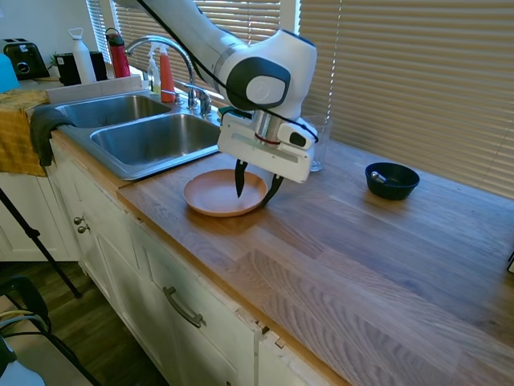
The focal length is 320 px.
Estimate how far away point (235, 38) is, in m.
0.52
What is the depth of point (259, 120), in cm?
57.1
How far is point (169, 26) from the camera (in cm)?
48.2
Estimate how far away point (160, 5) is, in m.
0.44
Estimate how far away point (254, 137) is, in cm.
61.2
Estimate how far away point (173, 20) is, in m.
0.47
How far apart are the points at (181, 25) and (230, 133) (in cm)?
20.8
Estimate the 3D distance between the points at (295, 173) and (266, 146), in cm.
7.8
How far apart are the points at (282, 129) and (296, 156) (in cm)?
6.6
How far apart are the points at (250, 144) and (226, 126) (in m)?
0.06
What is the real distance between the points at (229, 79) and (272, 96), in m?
0.07
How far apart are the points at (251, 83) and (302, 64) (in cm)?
9.9
